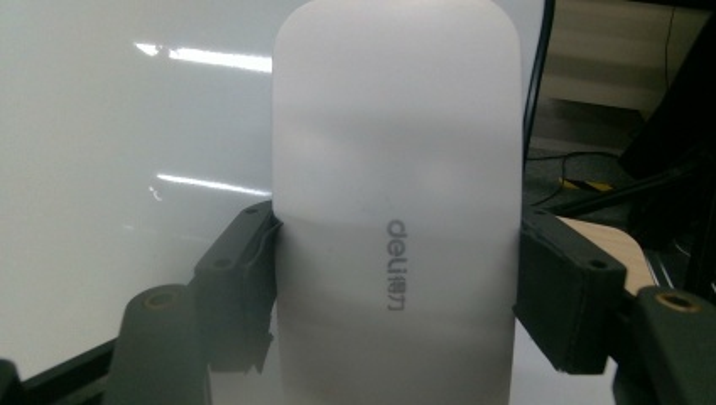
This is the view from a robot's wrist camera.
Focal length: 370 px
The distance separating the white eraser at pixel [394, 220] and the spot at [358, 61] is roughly thirty-nine millimetres.
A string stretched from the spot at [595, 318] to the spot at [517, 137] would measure forty-two millimetres.
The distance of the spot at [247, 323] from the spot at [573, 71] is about one thousand five hundred eighteen millimetres.
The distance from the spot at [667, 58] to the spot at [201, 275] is one thousand five hundred ninety-nine millimetres.
